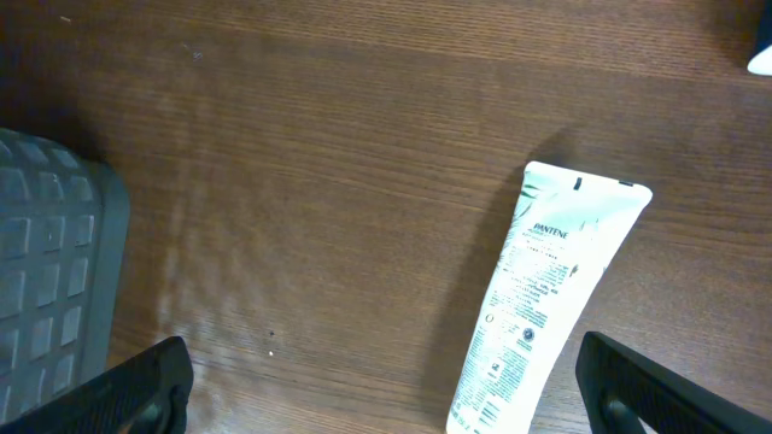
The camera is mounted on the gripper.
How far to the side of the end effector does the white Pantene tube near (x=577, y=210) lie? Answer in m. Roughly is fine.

right: 0.11 m

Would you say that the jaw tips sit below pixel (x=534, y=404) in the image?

no

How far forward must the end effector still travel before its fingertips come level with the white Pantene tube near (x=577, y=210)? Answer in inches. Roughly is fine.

5 in

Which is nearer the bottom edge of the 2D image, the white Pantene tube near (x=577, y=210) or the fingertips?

the fingertips

